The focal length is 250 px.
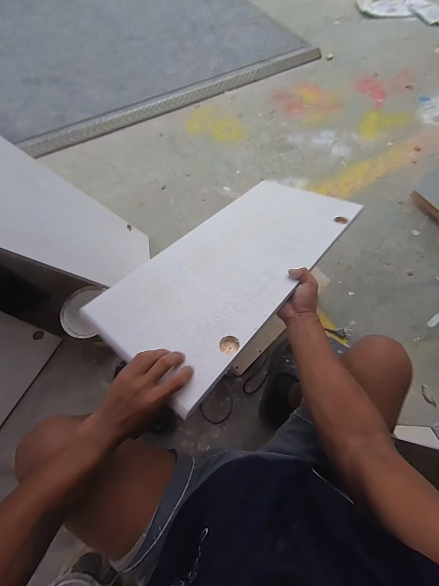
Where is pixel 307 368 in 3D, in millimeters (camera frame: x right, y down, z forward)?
(153, 132, 426)

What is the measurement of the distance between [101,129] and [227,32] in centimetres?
125.1

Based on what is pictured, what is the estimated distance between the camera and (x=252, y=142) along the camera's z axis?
134.3 centimetres

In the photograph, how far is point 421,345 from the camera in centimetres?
89.5

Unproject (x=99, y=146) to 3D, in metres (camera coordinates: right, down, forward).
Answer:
(-0.656, -0.804, 1.345)

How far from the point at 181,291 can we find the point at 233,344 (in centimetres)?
16.5

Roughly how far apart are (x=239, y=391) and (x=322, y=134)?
141.0cm

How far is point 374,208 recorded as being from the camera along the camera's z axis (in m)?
1.114

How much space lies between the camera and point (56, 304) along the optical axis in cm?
85.9

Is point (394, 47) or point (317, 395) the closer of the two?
point (317, 395)

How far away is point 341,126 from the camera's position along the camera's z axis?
136.2 cm

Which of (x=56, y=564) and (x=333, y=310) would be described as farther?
(x=333, y=310)

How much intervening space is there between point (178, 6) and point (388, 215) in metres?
2.305

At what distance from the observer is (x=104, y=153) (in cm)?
132.9

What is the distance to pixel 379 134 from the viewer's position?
4.468 ft

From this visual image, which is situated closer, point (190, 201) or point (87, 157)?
point (190, 201)

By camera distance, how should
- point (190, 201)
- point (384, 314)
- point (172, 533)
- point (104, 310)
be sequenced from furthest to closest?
point (190, 201) → point (384, 314) → point (104, 310) → point (172, 533)

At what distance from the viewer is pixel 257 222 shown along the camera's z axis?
2.173 ft

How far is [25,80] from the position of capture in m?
1.524

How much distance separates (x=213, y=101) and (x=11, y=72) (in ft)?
4.368

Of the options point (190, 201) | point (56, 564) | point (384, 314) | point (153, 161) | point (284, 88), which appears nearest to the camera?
point (56, 564)

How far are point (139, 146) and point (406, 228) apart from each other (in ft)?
4.569

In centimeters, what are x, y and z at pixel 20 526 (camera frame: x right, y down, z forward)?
(-21.5, 25.2, 26.6)
